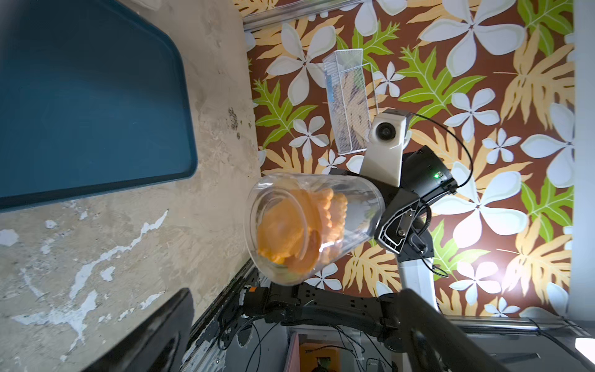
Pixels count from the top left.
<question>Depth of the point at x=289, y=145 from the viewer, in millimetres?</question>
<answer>~774 millimetres.</answer>
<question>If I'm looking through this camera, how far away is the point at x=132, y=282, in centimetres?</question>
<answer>~26.9 centimetres.</answer>
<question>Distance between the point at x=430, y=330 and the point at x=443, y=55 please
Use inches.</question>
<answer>~31.9 inches.</answer>
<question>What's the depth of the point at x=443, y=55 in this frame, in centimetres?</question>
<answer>~63.8 centimetres.</answer>
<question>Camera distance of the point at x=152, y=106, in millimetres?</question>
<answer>~312 millimetres.</answer>
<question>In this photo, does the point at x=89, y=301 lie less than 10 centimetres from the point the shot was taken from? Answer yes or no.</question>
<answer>No.</answer>
